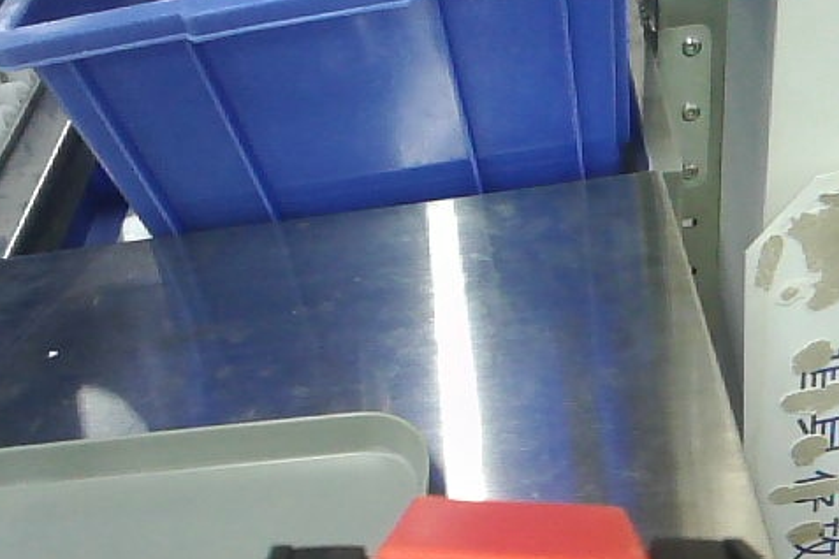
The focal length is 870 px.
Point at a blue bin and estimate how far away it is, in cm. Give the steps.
Location: (301, 95)
Endpoints: (64, 103), (628, 103)
Size in the image = 628 - 64 = 564 px
Real size ≈ 31.9 cm
Distance from the camera = focal length * real size / size in the image = 870 * 31.9 / 564 = 49.2 cm
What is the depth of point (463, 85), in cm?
49.3
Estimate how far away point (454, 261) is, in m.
0.49
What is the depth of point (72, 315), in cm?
51.5
